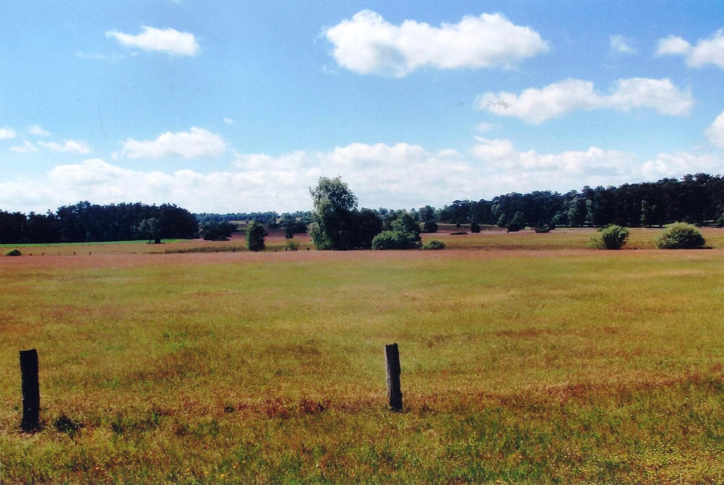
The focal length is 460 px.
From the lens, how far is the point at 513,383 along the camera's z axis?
14.4m

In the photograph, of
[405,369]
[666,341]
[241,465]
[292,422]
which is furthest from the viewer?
[666,341]

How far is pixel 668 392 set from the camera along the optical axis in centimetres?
1304

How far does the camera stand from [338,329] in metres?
23.2

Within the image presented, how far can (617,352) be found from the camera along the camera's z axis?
18.1 meters

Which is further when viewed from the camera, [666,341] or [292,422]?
[666,341]

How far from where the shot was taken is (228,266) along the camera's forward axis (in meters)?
56.5

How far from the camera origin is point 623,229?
242ft

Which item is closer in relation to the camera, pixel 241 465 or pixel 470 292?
pixel 241 465

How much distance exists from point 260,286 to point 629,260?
138 ft

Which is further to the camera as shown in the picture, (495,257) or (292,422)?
(495,257)

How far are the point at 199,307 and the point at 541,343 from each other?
20.5 m

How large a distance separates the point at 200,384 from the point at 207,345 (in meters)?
5.67

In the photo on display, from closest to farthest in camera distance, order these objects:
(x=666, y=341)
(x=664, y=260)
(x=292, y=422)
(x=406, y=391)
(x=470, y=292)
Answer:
(x=292, y=422) < (x=406, y=391) < (x=666, y=341) < (x=470, y=292) < (x=664, y=260)

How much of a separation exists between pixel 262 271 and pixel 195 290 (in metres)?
13.7

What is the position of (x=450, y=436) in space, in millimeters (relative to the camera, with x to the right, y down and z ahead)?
(1944, 4266, 10250)

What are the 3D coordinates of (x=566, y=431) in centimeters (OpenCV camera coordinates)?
(461, 425, 1048)

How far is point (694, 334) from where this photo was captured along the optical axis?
2039 centimetres

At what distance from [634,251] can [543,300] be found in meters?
43.9

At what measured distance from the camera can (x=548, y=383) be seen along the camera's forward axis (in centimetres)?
1416

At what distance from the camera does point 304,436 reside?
10.2 meters

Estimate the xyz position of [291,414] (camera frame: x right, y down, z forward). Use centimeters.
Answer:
(-176, 430, 1159)

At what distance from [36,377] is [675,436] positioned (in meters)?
14.2
